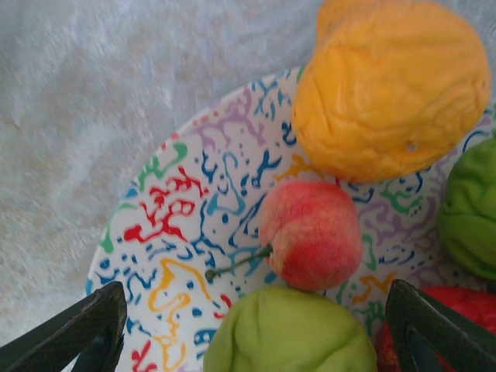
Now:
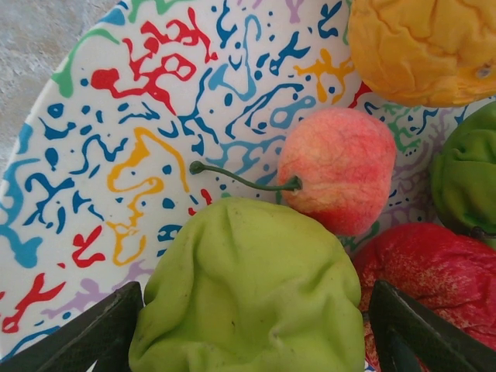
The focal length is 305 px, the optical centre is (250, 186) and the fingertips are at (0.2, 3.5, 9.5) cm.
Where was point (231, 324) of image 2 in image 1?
out of view
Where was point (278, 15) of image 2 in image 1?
[247, 144]
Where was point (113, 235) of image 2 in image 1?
[160, 346]
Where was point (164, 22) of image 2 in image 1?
[164, 182]
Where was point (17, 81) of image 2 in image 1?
[85, 247]
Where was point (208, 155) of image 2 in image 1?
[219, 265]
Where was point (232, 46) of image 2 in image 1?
[217, 179]
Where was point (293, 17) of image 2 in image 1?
[260, 141]
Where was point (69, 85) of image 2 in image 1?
[110, 245]
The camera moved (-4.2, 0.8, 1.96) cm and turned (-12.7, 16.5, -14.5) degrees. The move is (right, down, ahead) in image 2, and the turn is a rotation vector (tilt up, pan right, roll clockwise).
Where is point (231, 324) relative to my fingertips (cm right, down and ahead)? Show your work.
In image 1: out of view, so can't triangulate
Estimated depth ~ 6.9 cm
Right of the camera = (x - centre x) * depth / focal length = (231 - 250) * 6.9 / 305 = -0.4 cm
Down from the camera = (y - centre y) * depth / focal length = (324 - 186) * 6.9 / 305 = 3.1 cm
From the fingertips = (right, down, depth) - fingertips = (-0.4, 3.1, 6.9) - (0.2, 3.5, 9.5) = (-0.6, -0.4, -2.6) cm
Would closing now pinch that exact spot? maybe
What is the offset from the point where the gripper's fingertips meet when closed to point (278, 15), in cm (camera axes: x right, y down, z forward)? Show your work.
In image 1: (247, 144)
Lens distortion: small
Without the rotation = (247, 144) rotated by (12.7, -16.5, 14.5) degrees = (175, 57)
Shift in x = 175 - 278 = -103 px
Pixels from centre = 175 - 250 = -75 px
Depth = (focal length * move right - pixels from centre * move ahead) / shift = (305 * (-4.2) - (-75) * 1.96) / (-103) = (-1281 - (-147)) / (-103) = -1134 / (-103) = 11.0 cm
Right of the camera = (x - centre x) * depth / focal length = (278 - 250) * 11.0 / 305 = 1.0 cm
Down from the camera = (y - centre y) * depth / focal length = (15 - 186) * 11.0 / 305 = -6.2 cm
From the fingertips = (right, down, depth) - fingertips = (1.0, -6.2, 11.0) - (0.2, 3.5, 9.5) = (0.8, -9.7, 1.5) cm
Would closing now pinch that exact spot? no
